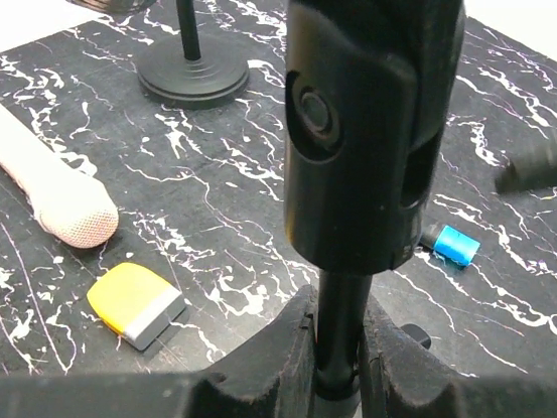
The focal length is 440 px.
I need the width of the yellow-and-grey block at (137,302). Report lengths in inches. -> 2.2 inches.
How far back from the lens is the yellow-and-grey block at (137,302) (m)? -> 0.283 metres.
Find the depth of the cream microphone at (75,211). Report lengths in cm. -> 29.5 centimetres.
